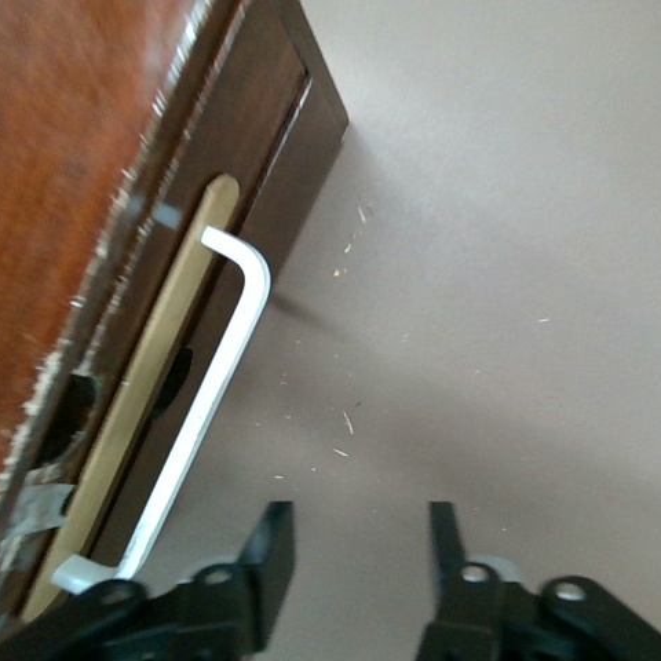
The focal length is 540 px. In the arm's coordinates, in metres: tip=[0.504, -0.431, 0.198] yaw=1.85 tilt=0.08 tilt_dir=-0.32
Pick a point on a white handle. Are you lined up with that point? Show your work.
White handle: pixel (77, 572)
Going straight down, the gripper lands at: (390, 379)
Error right in the image ≈ -0.123 m
Error up in the image ≈ -0.041 m
Image right, in the arm's axes = (cos(yaw), sin(yaw)) = (cos(1.85), sin(1.85)) = (-0.276, 0.961)
Image up, in the arm's axes = (-sin(yaw), cos(yaw)) = (-0.961, -0.276)
Move = error right · image right + error up · image up = -0.123 · (-0.276, 0.961) + (-0.041) · (-0.961, -0.276) = (0.073, -0.107) m
New position = tip + move = (0.504, -0.431) + (0.073, -0.107) = (0.577, -0.538) m
Length of the move = √(0.073² + (-0.107)²) = 0.130 m
Lined up (within 0.02 m)? 0.130 ≥ 0.02, so no
